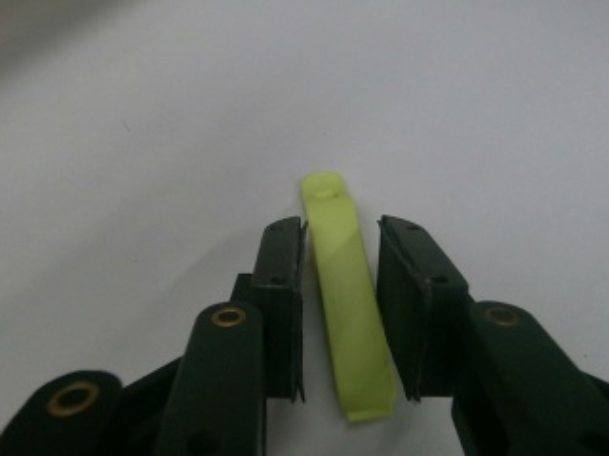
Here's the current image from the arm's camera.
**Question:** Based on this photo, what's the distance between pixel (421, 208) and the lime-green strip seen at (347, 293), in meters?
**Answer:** 0.046

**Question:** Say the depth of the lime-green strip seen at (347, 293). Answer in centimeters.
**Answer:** 8.7

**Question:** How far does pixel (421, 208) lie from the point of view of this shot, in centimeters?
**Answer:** 12.1

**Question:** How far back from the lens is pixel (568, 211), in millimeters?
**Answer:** 121

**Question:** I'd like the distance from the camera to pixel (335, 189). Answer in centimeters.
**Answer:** 11.7

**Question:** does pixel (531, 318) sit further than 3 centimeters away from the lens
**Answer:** Yes

